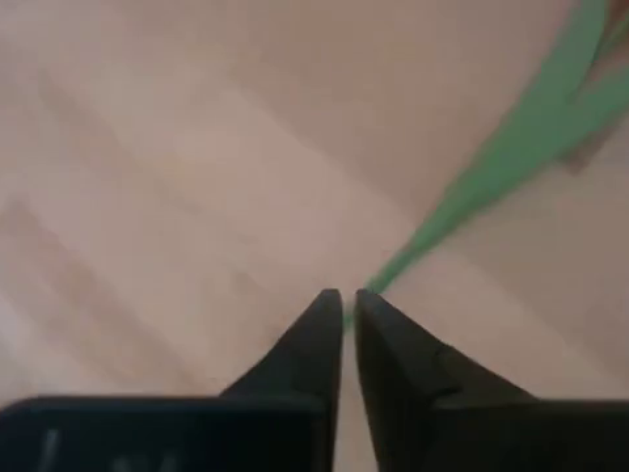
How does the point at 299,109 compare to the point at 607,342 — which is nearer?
the point at 607,342

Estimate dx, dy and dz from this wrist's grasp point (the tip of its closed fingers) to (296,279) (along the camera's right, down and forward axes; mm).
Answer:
(-15, -2, 46)

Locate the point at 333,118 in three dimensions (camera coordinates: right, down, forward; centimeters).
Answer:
(0.7, -4.4, 16.1)

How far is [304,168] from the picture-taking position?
160mm

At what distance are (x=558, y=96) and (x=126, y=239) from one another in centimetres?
17.0

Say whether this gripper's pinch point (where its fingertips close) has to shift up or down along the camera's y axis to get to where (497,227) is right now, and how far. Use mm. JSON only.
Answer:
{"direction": "up", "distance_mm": 21}

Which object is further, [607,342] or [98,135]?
[98,135]

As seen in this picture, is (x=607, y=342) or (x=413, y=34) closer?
(x=607, y=342)

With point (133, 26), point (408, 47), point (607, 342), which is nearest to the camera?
point (607, 342)

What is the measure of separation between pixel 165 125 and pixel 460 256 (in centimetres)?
12.5

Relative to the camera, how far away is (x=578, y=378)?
0.452 feet

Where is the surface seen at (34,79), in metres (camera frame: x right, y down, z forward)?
(-0.124, -0.070, 0.185)

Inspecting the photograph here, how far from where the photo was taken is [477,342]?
144 mm

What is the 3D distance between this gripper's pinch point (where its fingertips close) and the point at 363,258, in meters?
0.045

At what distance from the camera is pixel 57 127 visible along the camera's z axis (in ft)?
0.591

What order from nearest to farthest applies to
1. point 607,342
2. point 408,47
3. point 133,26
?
point 607,342, point 408,47, point 133,26

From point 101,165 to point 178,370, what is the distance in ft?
0.293

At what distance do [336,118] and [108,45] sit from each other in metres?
0.107

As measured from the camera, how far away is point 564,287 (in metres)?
0.141

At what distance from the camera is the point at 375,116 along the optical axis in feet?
0.519

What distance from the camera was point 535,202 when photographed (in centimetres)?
14.6

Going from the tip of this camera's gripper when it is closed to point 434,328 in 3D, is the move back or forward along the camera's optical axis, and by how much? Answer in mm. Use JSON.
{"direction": "forward", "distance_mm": 37}

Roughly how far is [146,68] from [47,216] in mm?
75

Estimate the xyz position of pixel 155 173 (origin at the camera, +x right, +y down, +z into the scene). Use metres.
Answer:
(-0.064, -0.025, 0.170)

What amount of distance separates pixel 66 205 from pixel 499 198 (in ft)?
0.559

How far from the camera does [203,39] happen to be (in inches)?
6.83

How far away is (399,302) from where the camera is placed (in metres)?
0.149
